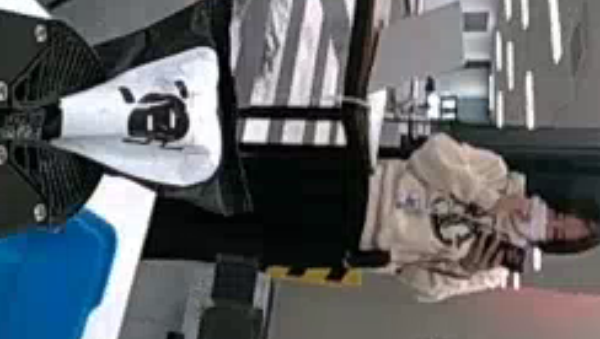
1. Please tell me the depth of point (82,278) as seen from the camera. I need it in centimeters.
51.3 cm
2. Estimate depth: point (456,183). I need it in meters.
1.655 m
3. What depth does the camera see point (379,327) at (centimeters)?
259.5 cm
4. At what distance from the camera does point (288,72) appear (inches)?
159.9 in
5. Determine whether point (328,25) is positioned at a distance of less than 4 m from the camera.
nope
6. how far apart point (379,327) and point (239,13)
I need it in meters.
1.860 m
